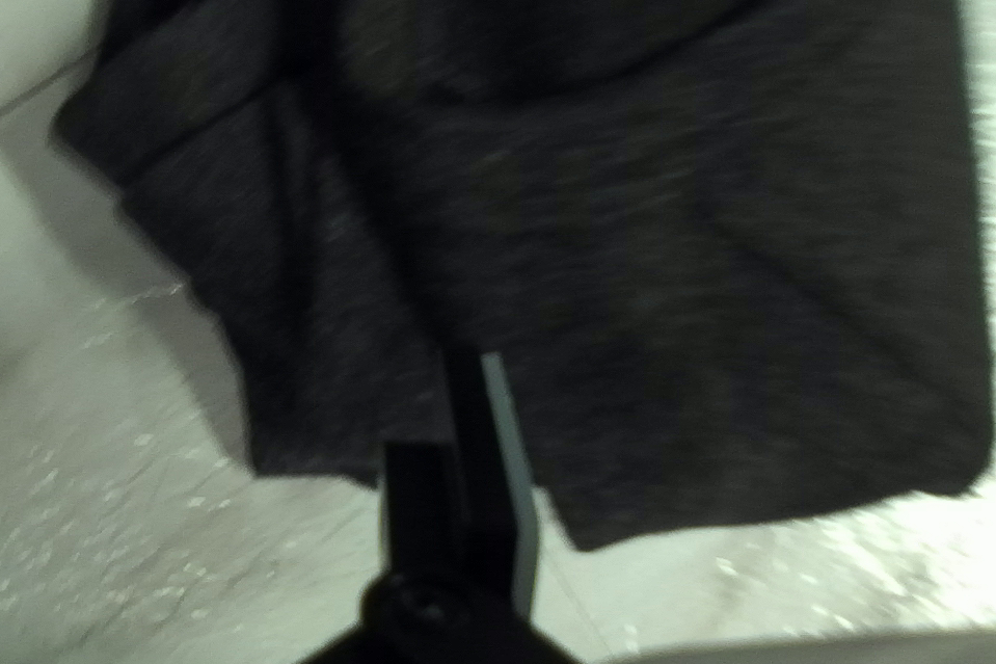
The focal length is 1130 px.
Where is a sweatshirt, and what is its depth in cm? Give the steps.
Pixel: (668, 275)
Endpoints: (106, 183), (976, 183)
Apparent span = 976 - 106 = 870 px
Actual span ≈ 18.4 cm
Depth = focal length · actual span / apparent span = 1130 · 18.4 / 870 = 23.9 cm
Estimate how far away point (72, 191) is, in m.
0.286
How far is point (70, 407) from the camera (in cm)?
28.9
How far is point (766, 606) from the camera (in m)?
0.297
